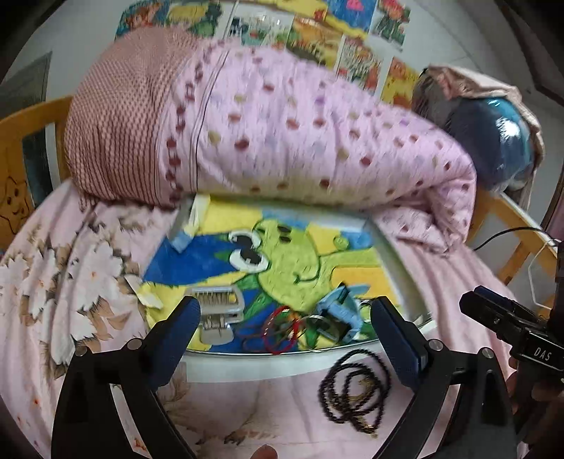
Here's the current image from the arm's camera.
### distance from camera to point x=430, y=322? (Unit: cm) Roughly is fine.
27

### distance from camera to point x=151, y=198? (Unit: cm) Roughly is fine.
31

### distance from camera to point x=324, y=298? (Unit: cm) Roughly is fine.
24

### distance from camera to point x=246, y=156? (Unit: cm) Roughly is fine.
28

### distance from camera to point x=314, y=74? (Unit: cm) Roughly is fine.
33

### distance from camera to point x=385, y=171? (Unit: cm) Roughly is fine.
31

